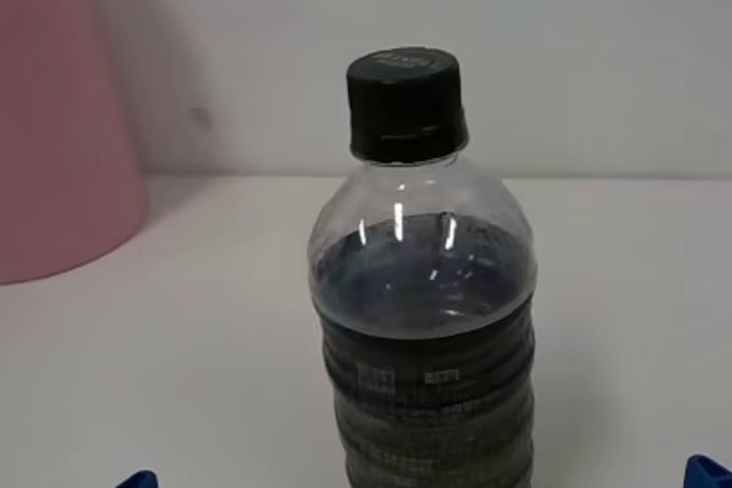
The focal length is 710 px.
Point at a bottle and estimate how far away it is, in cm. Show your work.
Location: (424, 286)
Edges: (320, 317), (530, 317)
Size in the image = 530 - 320 = 210 px
Real size ≈ 6.2 cm
Distance from the camera = focal length * real size / size in the image = 710 * 6.2 / 210 = 21.0 cm
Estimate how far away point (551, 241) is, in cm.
45.2
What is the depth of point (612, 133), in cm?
50.7
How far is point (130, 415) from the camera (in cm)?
34.5
